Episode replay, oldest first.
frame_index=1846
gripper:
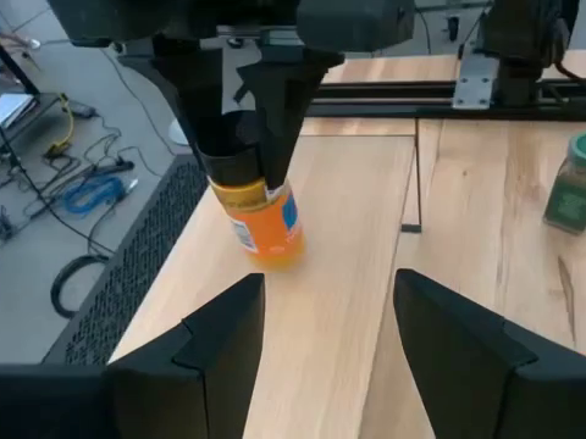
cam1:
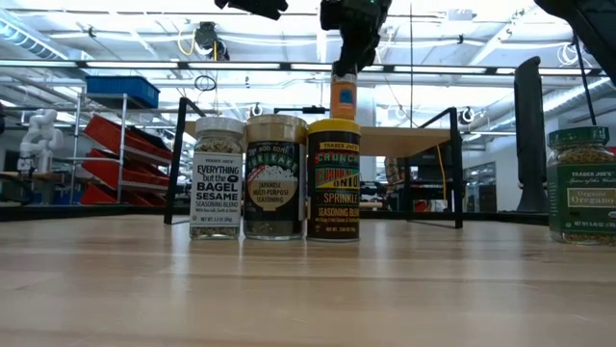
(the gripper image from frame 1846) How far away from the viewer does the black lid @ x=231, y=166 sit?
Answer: 8.6 inches
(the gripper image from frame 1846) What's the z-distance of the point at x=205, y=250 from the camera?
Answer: 13.9 inches
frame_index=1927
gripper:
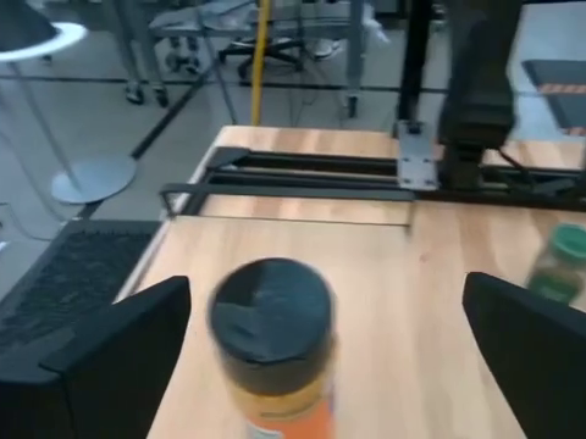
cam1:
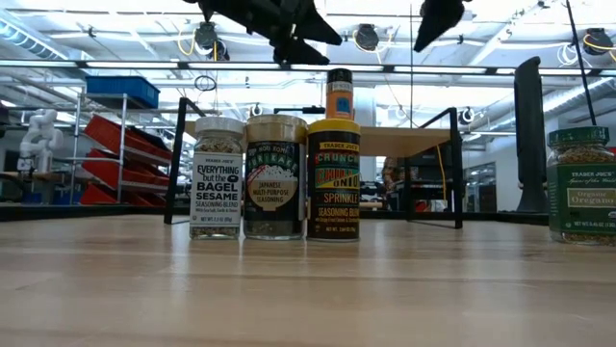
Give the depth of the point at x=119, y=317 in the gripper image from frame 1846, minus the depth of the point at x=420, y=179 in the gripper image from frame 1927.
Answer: 5.2 inches
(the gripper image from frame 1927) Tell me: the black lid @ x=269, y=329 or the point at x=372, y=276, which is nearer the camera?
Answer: The black lid @ x=269, y=329
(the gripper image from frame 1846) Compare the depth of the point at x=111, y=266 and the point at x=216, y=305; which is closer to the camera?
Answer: The point at x=216, y=305
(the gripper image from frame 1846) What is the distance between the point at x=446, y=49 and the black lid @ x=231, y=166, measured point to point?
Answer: 84.2 inches
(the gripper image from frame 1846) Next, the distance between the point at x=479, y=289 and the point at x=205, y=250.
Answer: 11.3 inches
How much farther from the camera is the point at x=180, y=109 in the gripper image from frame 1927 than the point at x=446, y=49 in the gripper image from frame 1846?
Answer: 16.5 inches
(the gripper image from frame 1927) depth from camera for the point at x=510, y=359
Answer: 3.4 inches
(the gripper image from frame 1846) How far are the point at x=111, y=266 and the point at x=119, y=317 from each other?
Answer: 5.1 inches
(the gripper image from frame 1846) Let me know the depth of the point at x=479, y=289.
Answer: 16.4 inches
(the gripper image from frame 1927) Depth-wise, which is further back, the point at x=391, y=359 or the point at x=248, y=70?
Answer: The point at x=248, y=70
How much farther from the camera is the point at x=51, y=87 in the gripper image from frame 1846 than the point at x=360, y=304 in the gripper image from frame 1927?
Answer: 108.2 inches
